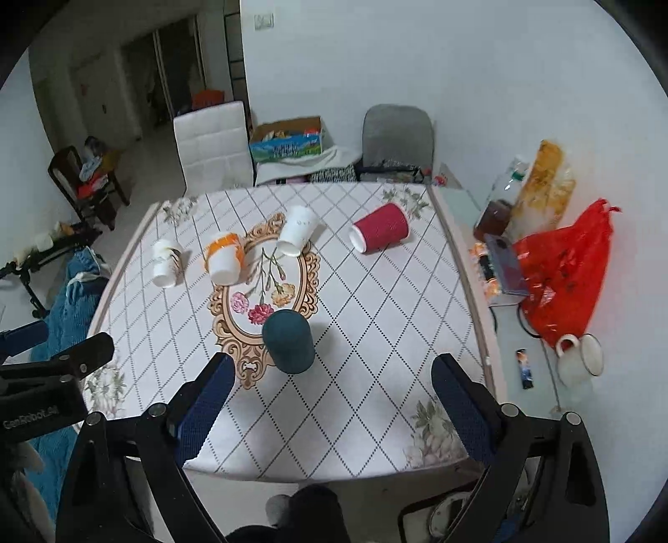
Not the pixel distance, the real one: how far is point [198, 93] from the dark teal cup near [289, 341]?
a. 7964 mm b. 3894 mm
b. 3894 mm
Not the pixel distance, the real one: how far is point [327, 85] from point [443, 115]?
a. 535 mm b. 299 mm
a. 535 mm
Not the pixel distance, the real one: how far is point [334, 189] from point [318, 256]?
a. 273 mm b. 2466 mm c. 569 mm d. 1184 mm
a. 273 mm
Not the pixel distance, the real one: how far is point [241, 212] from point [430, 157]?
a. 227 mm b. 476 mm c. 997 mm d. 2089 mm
c. 997 mm
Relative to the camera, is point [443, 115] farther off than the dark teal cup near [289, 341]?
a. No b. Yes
b. Yes
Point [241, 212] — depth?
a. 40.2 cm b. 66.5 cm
b. 66.5 cm
